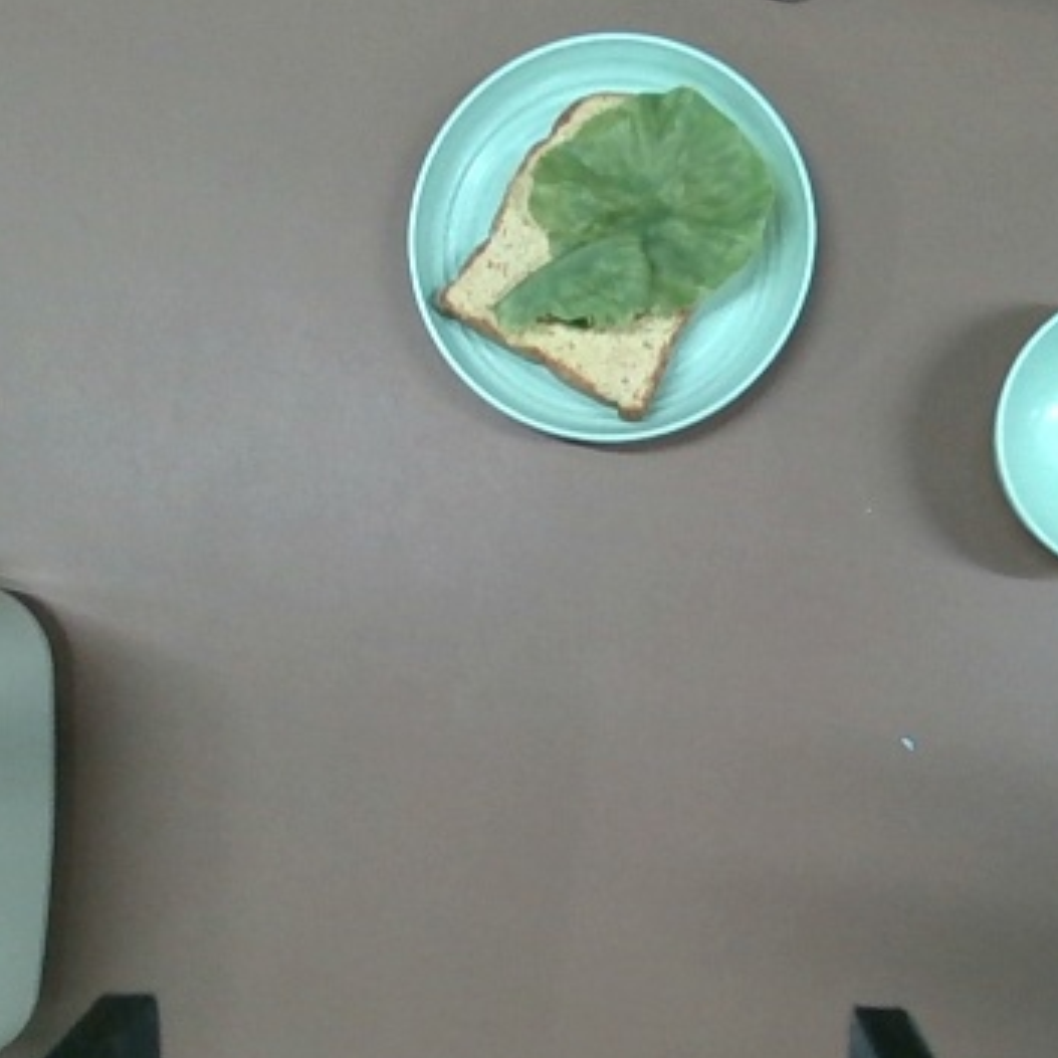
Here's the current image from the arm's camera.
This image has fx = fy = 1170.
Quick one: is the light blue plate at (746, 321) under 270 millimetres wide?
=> yes
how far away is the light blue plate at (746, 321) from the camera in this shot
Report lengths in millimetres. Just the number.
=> 578
